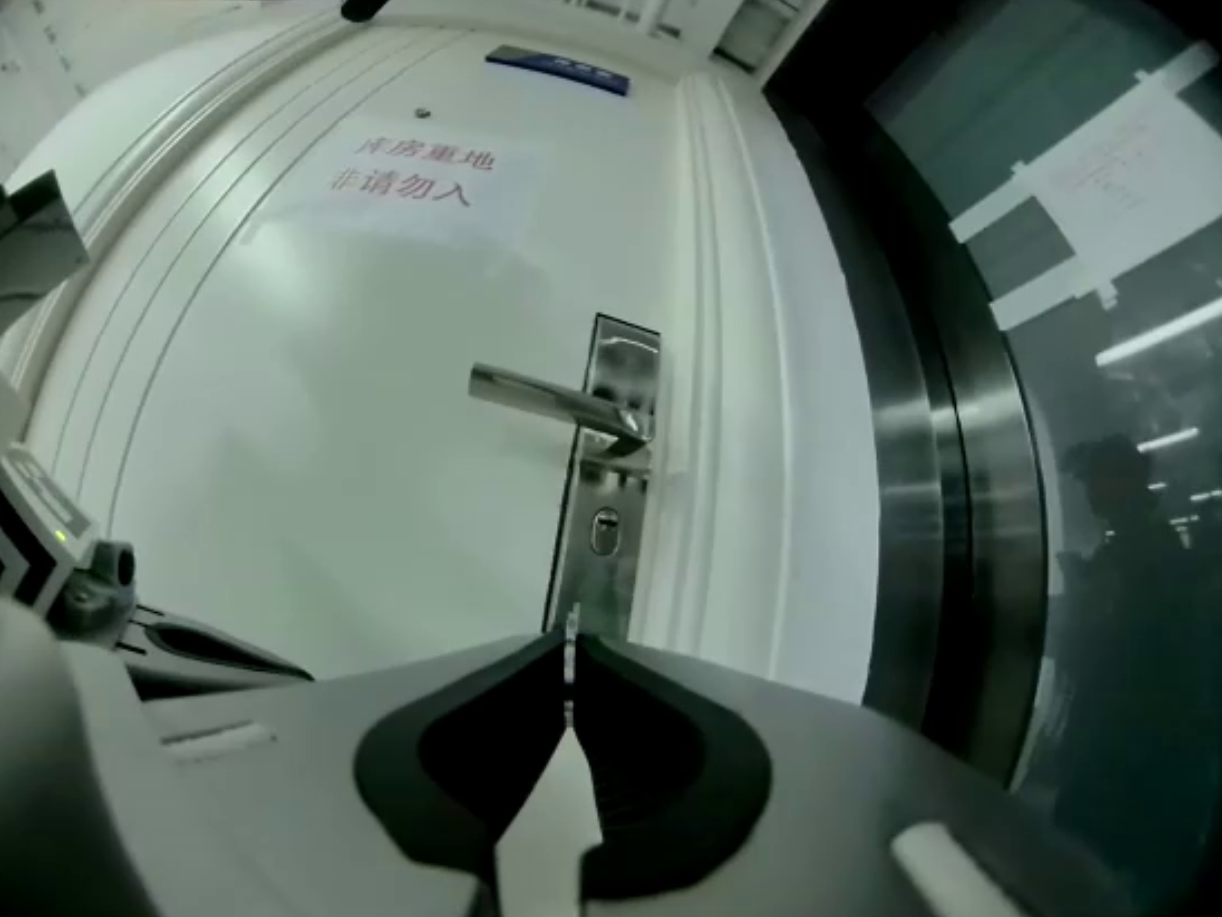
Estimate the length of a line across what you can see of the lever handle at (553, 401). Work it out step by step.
Actual size ≈ 11.1 cm
Edge pixels: (471, 378), (634, 424)
Apparent size = sqrt((634 - 471)^2 + (424 - 378)^2) = 169 px
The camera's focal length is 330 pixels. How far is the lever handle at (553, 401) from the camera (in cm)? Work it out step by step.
Depth = focal length * actual size / apparent size = 330 * 11.1 / 169 = 21.7 cm
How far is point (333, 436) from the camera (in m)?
0.228
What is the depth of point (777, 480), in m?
0.267
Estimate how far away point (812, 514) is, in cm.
28.7
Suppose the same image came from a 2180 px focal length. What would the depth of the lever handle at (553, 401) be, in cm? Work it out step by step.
Depth = focal length * actual size / apparent size = 2180 * 11.1 / 169 = 143.2 cm
